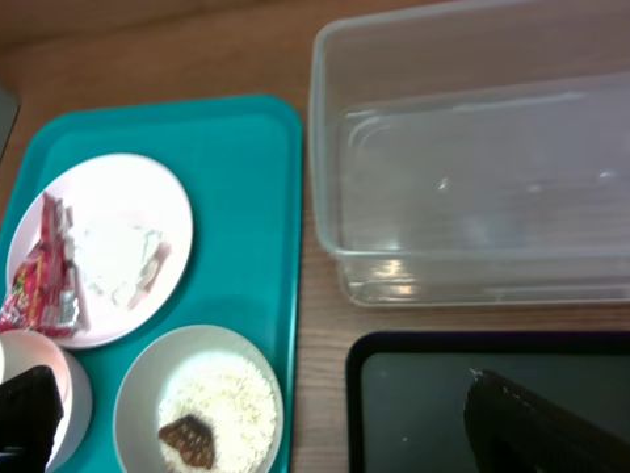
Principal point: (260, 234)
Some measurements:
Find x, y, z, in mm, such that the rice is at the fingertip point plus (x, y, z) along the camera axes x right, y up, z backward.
(-31, -80, -224)
